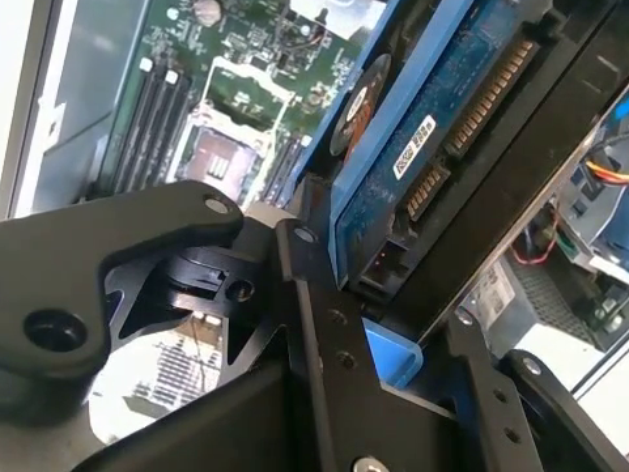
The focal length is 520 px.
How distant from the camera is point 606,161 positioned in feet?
1.026

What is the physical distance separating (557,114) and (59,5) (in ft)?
0.863

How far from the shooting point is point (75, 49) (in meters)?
0.292

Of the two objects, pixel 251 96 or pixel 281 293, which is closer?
pixel 281 293

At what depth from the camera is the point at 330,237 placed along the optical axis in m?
0.131

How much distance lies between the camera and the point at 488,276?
430 millimetres

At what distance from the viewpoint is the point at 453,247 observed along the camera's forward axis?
4.15 inches

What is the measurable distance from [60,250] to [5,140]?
27.0cm

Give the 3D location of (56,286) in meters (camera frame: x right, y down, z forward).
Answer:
(-0.036, 0.007, 0.074)

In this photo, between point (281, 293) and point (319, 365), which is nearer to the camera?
point (319, 365)

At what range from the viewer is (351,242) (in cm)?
12.2

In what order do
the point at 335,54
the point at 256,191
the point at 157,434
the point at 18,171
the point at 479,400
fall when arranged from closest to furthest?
the point at 157,434
the point at 479,400
the point at 18,171
the point at 335,54
the point at 256,191

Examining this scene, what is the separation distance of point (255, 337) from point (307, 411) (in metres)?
0.032

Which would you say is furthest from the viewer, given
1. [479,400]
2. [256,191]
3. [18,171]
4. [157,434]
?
[256,191]

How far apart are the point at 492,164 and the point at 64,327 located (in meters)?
0.077

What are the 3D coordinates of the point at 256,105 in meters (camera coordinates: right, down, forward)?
(-0.047, -0.108, 0.433)

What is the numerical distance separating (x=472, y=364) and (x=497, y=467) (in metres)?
0.026

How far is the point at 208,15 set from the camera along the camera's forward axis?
399 millimetres

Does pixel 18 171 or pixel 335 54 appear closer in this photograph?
pixel 18 171

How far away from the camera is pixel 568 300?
396 mm

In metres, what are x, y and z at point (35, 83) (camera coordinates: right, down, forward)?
(-0.150, -0.083, 0.287)

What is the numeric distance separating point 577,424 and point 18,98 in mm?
309

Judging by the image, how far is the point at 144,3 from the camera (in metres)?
0.400
